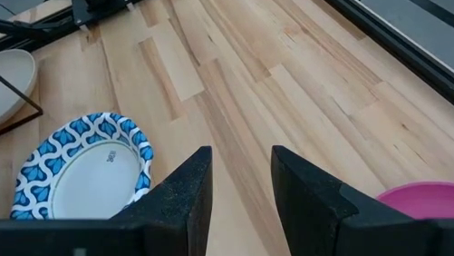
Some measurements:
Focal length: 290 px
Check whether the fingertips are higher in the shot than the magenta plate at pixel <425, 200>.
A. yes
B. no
A
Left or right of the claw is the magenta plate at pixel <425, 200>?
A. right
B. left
A
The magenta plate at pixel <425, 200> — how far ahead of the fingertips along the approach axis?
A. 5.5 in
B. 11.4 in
A
